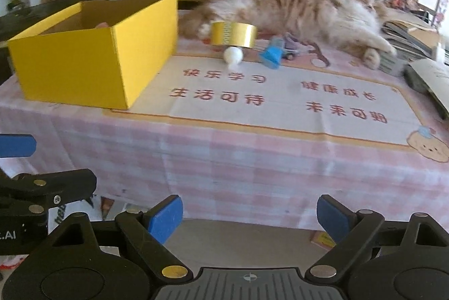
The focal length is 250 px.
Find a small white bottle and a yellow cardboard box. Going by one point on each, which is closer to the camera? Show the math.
Small white bottle: at (233, 55), depth ≈ 40.2 cm
Yellow cardboard box: at (89, 59), depth ≈ 25.5 cm
Depths: 25.5 < 40.2
Closer: yellow cardboard box
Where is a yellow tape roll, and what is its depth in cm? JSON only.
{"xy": [233, 34], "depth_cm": 40.6}
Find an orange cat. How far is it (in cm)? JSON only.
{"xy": [292, 9], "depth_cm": 53.6}
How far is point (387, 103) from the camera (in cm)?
39.1
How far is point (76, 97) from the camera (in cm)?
29.5
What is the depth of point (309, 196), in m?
0.323
